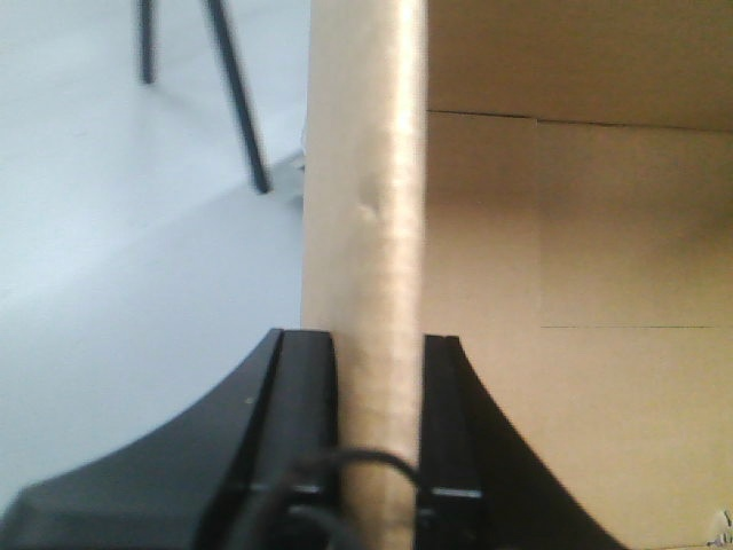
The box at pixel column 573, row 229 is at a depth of 357 mm.
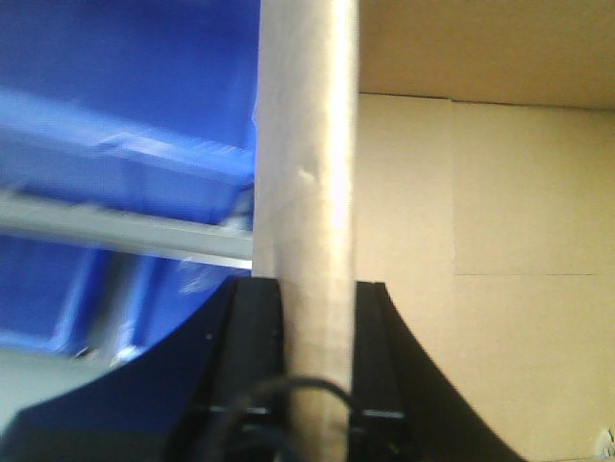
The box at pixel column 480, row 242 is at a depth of 334 mm.
